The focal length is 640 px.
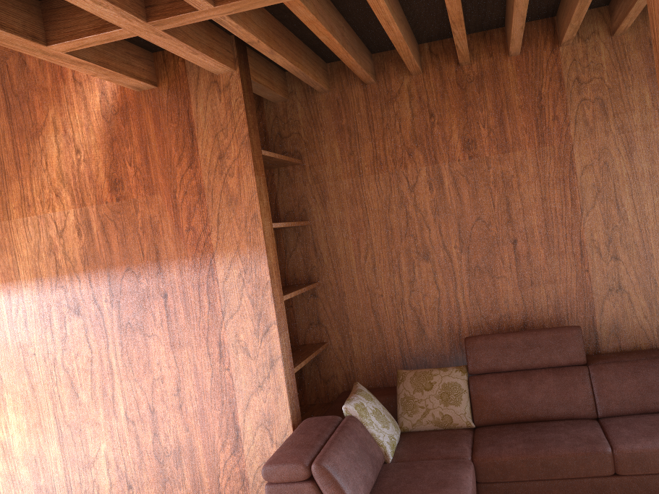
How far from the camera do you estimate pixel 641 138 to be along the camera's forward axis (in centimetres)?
347

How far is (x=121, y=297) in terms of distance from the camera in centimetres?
337

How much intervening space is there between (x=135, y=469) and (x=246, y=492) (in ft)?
2.03

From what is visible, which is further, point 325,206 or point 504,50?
point 325,206

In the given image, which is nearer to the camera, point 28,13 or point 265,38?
point 28,13

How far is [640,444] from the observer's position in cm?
284

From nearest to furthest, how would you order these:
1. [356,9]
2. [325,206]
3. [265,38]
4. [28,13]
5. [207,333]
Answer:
1. [28,13]
2. [265,38]
3. [356,9]
4. [207,333]
5. [325,206]

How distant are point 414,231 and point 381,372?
884mm

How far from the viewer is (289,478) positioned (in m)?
2.58

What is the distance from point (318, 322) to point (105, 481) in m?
1.47

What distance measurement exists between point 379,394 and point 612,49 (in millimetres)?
2338

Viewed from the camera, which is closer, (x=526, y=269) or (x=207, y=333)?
(x=207, y=333)

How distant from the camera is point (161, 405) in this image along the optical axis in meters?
3.34

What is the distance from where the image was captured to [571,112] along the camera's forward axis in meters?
3.55

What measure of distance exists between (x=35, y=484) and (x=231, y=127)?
2.23 metres

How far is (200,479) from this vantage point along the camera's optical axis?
3.31 metres

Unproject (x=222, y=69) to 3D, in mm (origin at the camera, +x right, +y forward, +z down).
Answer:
(-511, 3089, -847)

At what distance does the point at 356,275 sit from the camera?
391cm

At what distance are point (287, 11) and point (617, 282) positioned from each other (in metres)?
2.29

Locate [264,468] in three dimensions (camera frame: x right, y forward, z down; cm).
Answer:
(-26, 261, 90)

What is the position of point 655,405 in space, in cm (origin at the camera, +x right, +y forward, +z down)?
(164, 316, 80)

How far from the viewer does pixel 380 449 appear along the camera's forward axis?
3082 millimetres

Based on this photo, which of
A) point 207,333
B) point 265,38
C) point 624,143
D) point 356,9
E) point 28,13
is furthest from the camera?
point 624,143
